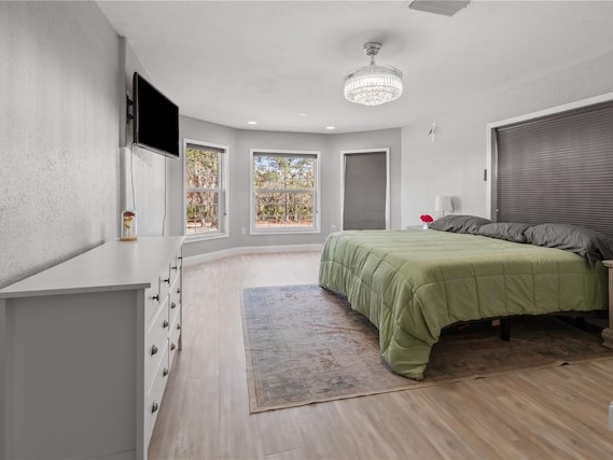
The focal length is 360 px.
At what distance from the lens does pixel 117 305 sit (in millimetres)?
1275

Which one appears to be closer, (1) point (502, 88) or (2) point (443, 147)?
(1) point (502, 88)

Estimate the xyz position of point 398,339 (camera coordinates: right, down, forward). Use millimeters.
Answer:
(558, 668, 2192)

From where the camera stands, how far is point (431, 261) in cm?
233

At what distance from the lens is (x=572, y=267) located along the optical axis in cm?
263

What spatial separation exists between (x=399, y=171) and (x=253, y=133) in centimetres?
277

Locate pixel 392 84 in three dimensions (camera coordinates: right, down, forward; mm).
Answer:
(735, -1237, 3068)

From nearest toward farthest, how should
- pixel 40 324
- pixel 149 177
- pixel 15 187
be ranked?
pixel 40 324 → pixel 15 187 → pixel 149 177

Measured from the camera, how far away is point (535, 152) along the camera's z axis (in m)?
3.87

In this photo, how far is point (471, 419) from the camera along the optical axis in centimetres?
174

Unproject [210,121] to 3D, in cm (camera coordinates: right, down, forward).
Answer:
(-158, -180, 603)

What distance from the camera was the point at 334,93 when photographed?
14.5 ft

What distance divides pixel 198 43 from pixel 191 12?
0.50m

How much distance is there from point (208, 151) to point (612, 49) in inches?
211

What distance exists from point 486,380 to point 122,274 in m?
2.03

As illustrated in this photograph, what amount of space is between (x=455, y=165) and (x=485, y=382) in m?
3.68

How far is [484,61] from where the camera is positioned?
3379 millimetres

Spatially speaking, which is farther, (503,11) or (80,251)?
(503,11)

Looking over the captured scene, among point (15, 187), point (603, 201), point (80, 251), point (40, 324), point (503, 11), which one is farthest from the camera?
point (603, 201)

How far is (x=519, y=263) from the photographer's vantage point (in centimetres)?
249

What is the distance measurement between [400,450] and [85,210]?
6.93ft

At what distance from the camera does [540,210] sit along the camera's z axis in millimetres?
3833

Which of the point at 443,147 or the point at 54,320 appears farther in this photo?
the point at 443,147
